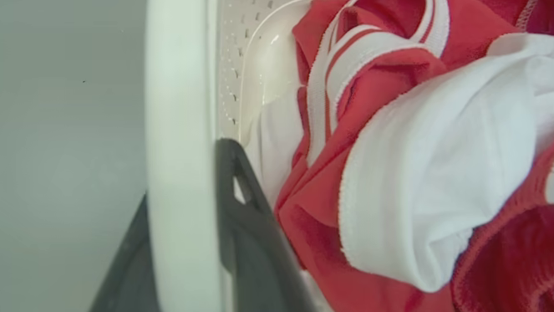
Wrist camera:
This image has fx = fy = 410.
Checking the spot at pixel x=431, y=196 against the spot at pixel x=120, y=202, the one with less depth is the spot at pixel x=431, y=196.
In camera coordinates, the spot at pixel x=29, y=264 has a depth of 209 millimeters.
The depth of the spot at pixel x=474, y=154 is 135 millimeters.
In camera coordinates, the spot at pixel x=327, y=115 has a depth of 157 millimeters.
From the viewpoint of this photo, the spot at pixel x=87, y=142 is 221 millimeters away.
